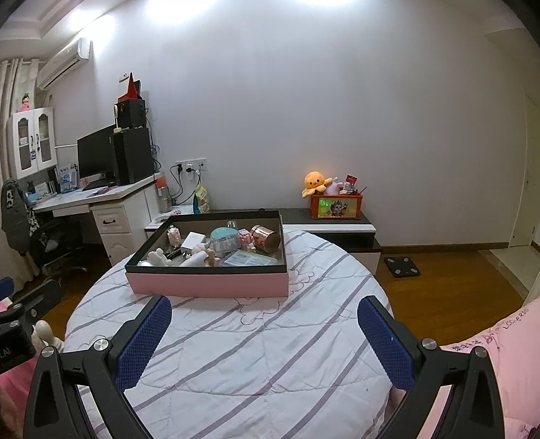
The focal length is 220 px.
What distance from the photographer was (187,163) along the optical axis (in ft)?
5.03

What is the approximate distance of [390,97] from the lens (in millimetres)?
1266

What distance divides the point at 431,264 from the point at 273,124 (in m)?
1.70

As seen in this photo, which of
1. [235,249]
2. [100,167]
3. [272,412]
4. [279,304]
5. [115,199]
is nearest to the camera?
[272,412]

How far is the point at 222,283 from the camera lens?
0.33 metres

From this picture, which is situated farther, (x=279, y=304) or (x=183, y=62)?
(x=183, y=62)

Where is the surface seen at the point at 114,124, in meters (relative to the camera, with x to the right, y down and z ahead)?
(-1.159, -0.746, 1.272)

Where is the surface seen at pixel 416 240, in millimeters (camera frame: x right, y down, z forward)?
(1284, 164, 1650)

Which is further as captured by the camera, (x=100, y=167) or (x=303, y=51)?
(x=100, y=167)

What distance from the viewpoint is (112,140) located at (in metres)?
1.13

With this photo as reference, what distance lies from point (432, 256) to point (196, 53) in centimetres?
255.0

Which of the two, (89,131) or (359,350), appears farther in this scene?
(89,131)

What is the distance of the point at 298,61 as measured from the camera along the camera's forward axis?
1231mm

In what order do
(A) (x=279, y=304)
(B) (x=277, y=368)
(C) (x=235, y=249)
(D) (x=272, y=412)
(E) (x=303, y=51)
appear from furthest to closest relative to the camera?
(E) (x=303, y=51) → (C) (x=235, y=249) → (A) (x=279, y=304) → (B) (x=277, y=368) → (D) (x=272, y=412)

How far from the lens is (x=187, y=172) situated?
1.55 m

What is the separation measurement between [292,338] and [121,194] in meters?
1.26

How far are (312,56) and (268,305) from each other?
156.2cm

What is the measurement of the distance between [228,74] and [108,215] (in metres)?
1.22

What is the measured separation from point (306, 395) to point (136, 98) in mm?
1723

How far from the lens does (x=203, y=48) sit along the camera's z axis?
3.947ft

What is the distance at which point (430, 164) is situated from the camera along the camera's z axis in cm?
140.6

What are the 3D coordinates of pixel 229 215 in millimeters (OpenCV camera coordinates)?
(-97, -10, 536)

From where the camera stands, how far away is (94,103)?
133.4cm
